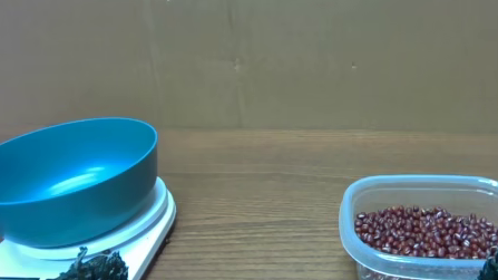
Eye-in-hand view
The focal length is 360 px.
To centre the blue bowl @ (58, 206) in the frame, would a left or right pan of the camera help?
Answer: Left.
Going by the picture, should the white scale @ (13, 269) be shifted right or left to make it more off-centre?
Answer: Left.
Which side of the photo is the blue bowl @ (58, 206) on, left or right?
Answer: Left.
